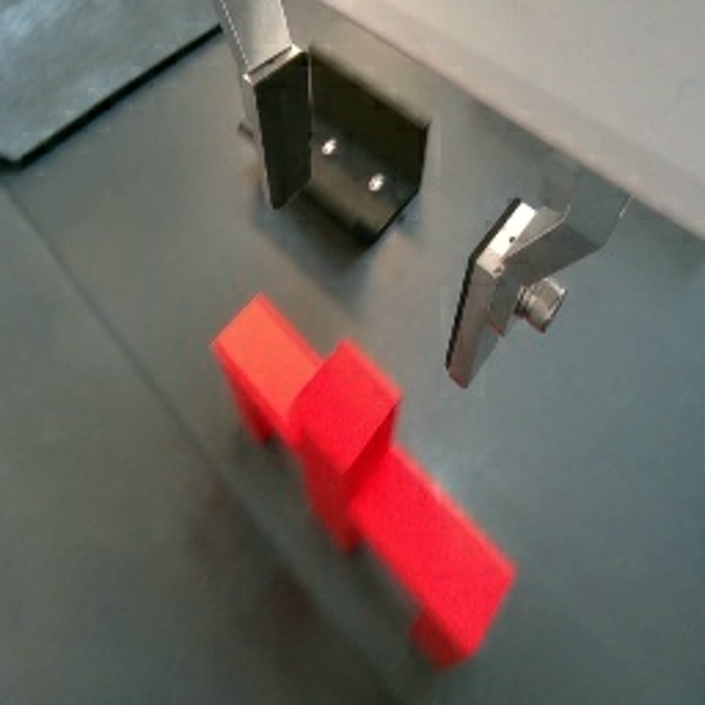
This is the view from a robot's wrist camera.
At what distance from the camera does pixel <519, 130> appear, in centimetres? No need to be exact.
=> around 38 centimetres
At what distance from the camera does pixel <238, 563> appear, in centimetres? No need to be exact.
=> around 21 centimetres
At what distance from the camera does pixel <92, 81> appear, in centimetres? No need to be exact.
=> around 39 centimetres
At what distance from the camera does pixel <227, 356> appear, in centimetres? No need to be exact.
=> around 21 centimetres
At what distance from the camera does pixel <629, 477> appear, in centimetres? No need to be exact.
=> around 26 centimetres
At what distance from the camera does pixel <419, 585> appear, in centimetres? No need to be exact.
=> around 17 centimetres
